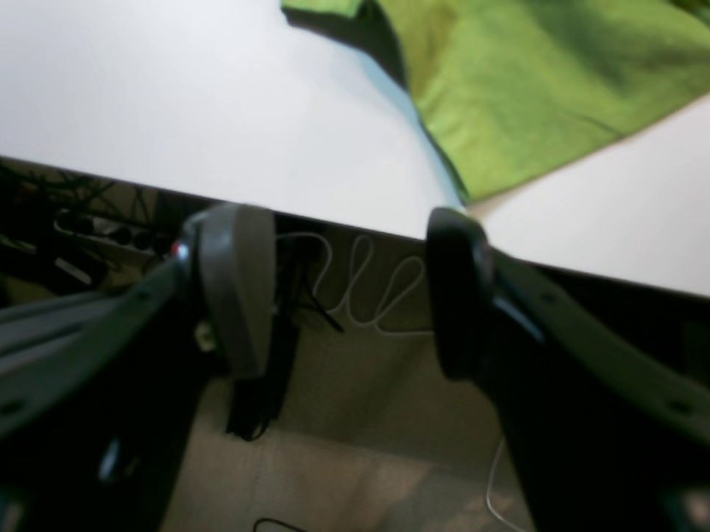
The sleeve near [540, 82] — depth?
15.9 cm

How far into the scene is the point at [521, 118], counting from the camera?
16.0 cm

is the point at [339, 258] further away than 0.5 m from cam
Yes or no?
yes

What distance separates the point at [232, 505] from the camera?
106.5 cm

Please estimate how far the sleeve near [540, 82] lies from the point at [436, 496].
112.0 cm

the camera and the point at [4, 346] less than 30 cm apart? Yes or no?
yes

